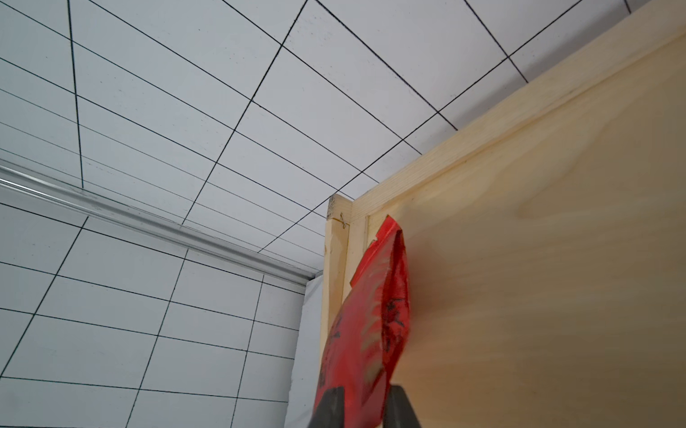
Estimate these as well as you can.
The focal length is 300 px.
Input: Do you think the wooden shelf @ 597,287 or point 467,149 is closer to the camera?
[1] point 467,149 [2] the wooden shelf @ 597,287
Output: [2]
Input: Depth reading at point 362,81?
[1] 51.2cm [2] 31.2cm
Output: [2]
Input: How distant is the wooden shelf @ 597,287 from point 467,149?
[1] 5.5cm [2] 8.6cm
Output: [2]
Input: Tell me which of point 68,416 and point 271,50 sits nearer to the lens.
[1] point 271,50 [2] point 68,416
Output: [1]
